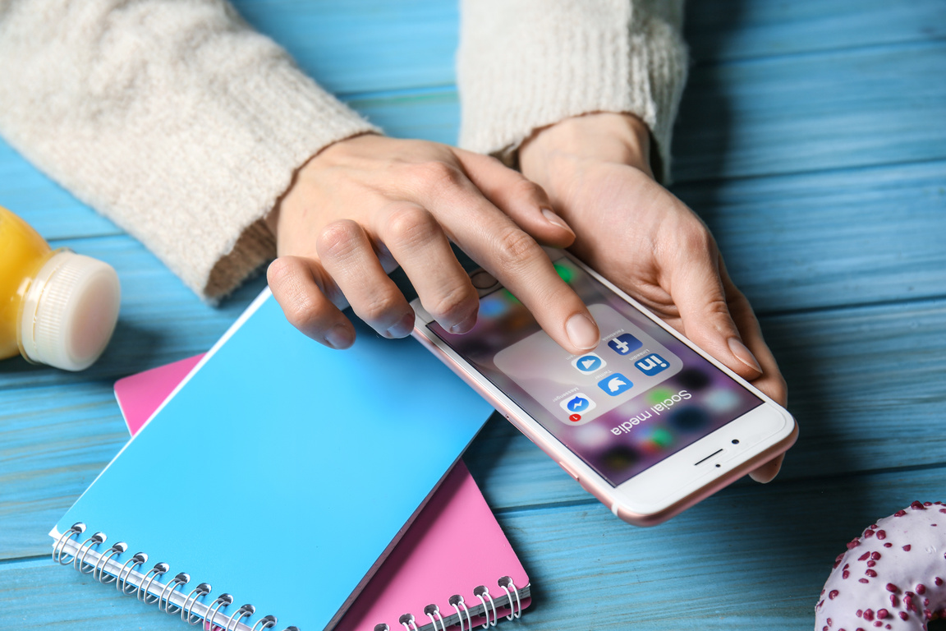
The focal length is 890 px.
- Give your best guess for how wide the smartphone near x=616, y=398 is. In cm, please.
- 5.4 centimetres
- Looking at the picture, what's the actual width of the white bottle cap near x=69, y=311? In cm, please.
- 3.8 centimetres
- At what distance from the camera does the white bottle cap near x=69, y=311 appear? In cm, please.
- 29.4 centimetres
